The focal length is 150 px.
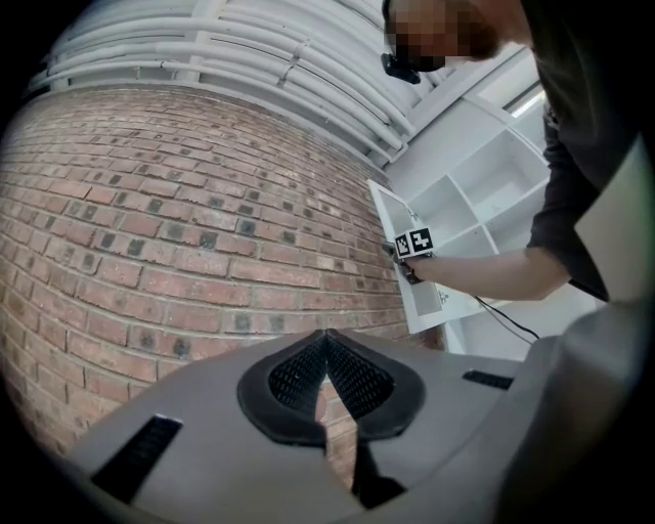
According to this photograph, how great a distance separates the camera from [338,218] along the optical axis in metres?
0.603

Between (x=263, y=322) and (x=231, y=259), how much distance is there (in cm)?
15.9

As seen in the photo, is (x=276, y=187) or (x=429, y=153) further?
(x=429, y=153)

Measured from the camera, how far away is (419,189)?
3.519 ft

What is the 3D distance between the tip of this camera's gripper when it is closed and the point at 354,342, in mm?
26

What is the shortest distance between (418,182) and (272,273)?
132.0 cm

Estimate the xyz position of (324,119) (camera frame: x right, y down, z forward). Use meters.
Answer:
(-0.006, -0.951, 0.850)

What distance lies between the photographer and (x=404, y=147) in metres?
1.028

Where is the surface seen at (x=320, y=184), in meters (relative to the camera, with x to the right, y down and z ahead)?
(-0.022, -0.320, 0.641)

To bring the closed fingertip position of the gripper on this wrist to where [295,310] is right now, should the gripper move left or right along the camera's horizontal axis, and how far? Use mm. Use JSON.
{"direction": "left", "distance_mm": 82}

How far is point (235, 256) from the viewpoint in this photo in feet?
1.076

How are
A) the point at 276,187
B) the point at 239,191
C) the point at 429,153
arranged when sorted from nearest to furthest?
the point at 239,191, the point at 276,187, the point at 429,153

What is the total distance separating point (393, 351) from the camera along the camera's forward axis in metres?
0.072

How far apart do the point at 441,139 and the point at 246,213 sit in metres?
1.548

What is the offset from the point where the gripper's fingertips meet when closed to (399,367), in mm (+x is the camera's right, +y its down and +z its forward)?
(26, -3, -52)

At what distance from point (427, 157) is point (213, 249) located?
1559 millimetres

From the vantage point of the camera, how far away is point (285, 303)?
1.149ft

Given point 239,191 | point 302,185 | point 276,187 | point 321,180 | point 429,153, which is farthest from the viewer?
point 429,153

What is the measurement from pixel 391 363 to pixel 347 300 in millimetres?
405

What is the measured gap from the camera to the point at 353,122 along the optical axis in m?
0.894

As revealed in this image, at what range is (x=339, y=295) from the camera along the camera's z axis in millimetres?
448

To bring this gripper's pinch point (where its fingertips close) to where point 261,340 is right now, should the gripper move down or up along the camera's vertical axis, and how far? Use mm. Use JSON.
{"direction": "down", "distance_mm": 121}

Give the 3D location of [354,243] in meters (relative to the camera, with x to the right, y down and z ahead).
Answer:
(0.113, -0.055, 0.593)

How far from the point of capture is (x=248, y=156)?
476mm

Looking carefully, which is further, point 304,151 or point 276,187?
point 304,151

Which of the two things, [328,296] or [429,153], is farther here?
[429,153]

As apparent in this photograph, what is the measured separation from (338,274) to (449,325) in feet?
1.857
